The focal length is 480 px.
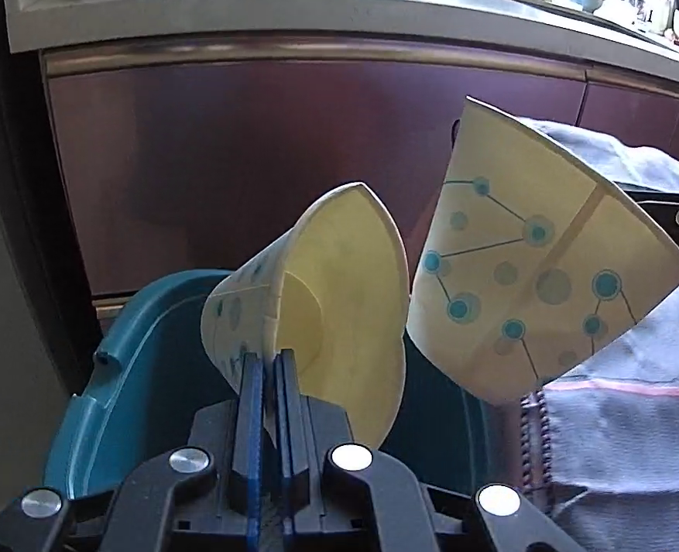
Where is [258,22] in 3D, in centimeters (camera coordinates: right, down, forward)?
(-7.3, -24.8, 41.4)

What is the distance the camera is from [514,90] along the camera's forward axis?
1.876 ft

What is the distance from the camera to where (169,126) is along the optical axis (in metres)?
0.453

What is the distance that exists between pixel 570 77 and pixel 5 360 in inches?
33.25

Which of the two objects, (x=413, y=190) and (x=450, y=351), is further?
(x=413, y=190)

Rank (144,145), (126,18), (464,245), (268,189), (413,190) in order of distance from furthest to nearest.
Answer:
(413,190)
(268,189)
(144,145)
(126,18)
(464,245)

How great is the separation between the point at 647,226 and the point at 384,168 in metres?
0.479

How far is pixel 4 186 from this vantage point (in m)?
0.362

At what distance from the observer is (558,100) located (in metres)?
0.611

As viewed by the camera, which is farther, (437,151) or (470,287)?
(437,151)

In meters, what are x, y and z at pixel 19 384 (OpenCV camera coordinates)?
(-0.393, 0.145, 0.488)

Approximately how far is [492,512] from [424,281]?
0.111 meters

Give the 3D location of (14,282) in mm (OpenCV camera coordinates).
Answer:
(-326, 11, 400)

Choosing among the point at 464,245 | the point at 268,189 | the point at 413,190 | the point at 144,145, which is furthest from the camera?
the point at 413,190

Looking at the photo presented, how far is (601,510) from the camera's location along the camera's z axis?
0.450 ft

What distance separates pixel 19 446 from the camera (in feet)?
1.854

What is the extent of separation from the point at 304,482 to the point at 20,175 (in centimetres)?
47.8

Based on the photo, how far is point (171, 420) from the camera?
0.278 metres

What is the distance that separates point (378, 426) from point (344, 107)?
0.415 meters

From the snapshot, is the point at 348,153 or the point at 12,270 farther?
the point at 348,153

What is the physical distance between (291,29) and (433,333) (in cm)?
38.5

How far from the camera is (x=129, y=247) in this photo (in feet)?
1.756

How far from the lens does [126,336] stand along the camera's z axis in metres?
0.241
